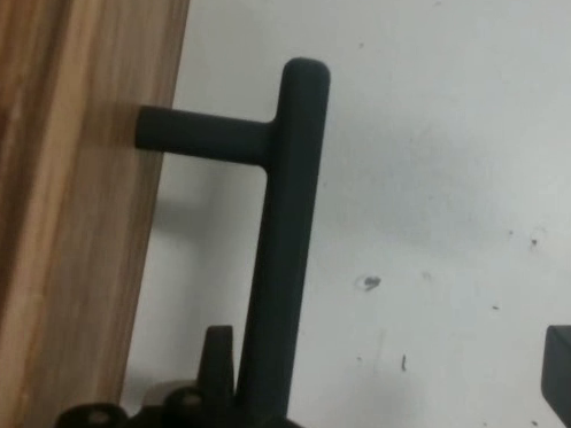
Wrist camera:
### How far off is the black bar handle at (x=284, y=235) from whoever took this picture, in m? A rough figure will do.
0.20

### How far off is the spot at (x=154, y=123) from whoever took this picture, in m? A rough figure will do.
0.21

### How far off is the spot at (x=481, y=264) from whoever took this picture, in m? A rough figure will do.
0.27

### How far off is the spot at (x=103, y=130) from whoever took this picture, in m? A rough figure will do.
0.17

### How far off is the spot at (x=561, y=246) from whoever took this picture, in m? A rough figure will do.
0.28

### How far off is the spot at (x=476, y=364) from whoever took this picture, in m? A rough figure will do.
0.27

